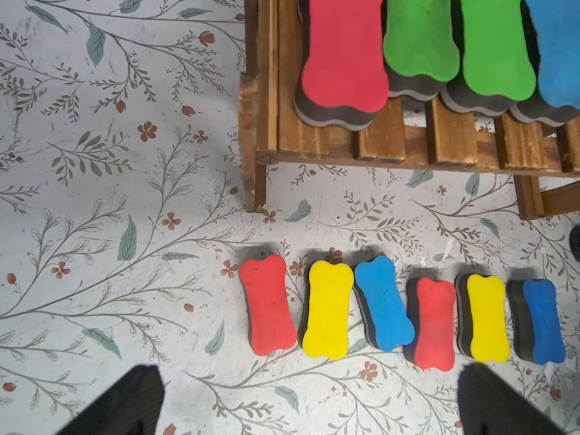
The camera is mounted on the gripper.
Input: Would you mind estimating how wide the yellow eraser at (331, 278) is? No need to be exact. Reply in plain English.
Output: The span of the yellow eraser at (331, 278) from edge to edge is 34 millimetres.
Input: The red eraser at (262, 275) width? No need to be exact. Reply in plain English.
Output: Measured across, the red eraser at (262, 275) comes to 31 millimetres.
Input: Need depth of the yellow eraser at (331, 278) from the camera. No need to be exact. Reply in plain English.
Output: The yellow eraser at (331, 278) has a depth from the camera of 265 millimetres.
